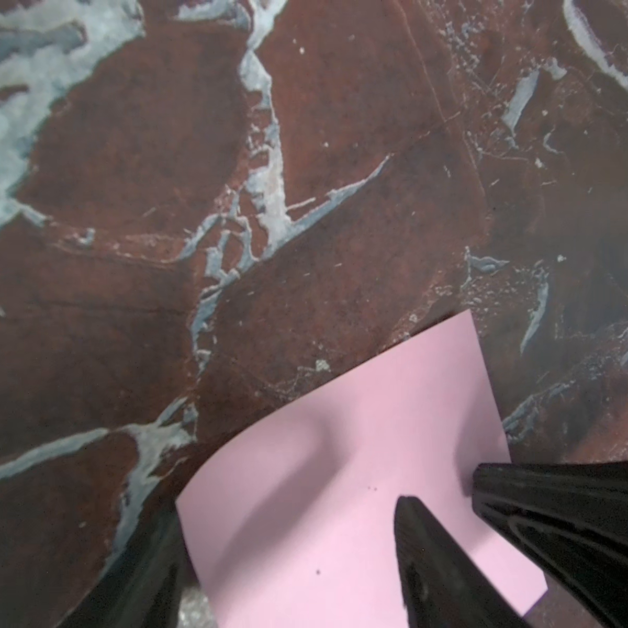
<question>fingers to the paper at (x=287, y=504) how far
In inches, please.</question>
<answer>0.6</answer>
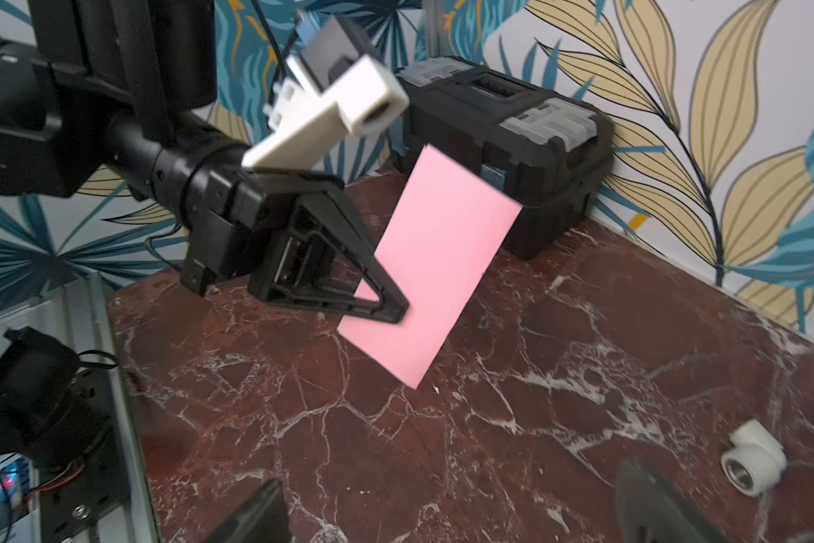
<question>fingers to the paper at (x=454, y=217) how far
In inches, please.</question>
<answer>5.2</answer>
